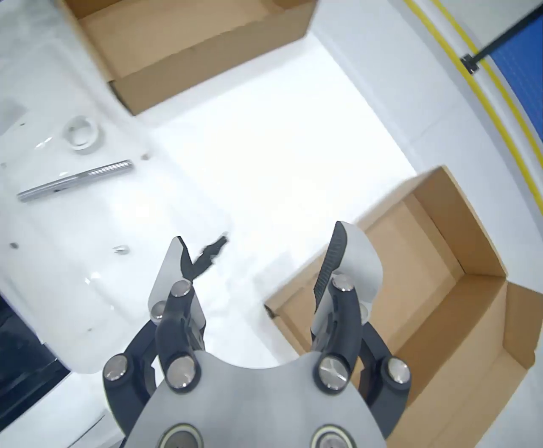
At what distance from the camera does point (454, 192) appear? 11.0 inches
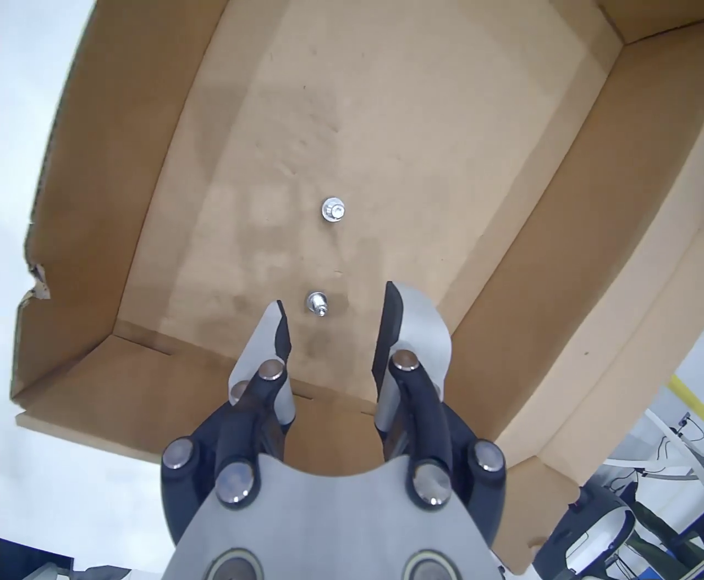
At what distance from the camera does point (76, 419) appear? 4.0 inches
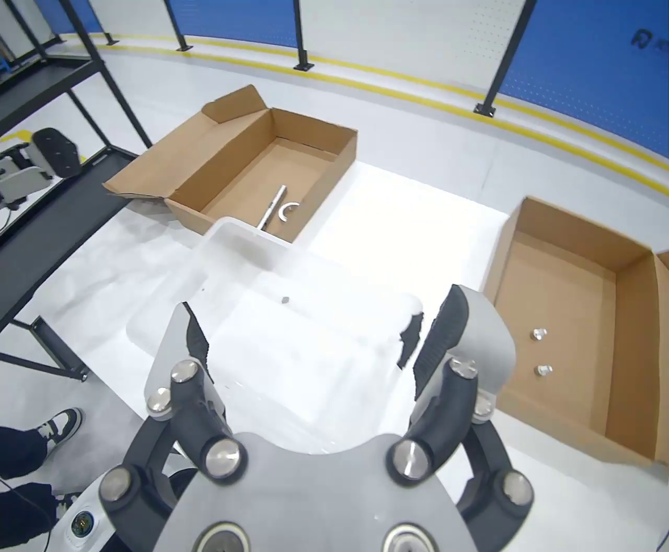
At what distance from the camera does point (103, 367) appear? 13.3 inches
